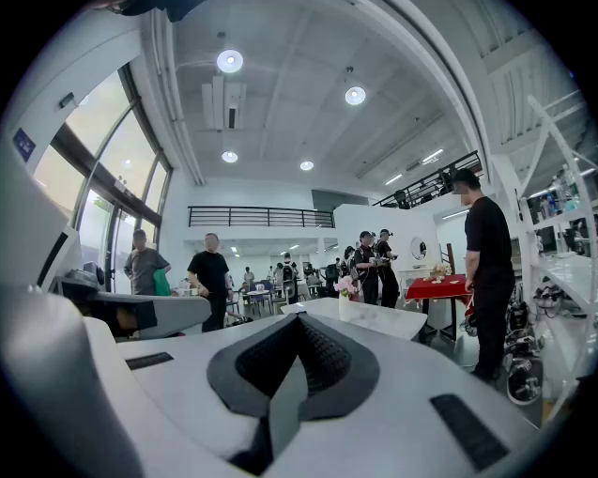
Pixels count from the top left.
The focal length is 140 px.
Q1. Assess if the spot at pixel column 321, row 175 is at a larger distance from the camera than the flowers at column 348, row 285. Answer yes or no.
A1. Yes.

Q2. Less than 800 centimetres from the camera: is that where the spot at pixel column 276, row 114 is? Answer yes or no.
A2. Yes.

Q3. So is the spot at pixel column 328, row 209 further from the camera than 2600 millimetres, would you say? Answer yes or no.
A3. Yes.

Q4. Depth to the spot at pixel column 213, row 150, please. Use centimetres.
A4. 445.6 centimetres.

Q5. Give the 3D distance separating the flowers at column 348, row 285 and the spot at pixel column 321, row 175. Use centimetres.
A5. 664.6 centimetres.

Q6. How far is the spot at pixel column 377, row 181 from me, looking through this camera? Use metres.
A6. 7.369 metres.

